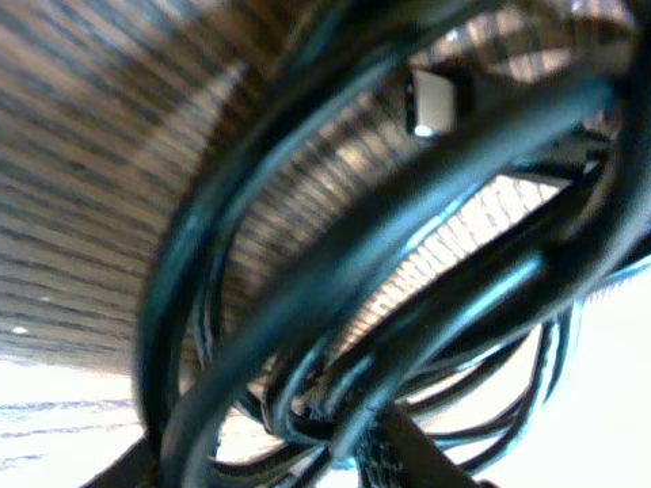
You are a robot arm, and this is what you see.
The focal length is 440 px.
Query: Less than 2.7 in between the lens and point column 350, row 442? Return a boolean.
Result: false
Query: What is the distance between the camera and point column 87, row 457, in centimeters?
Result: 9.6 cm
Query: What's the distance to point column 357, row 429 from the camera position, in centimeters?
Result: 8.3 cm
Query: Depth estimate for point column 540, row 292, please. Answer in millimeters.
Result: 72 mm
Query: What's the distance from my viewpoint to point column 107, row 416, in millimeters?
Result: 86 mm
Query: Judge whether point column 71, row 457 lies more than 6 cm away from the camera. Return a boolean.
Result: true
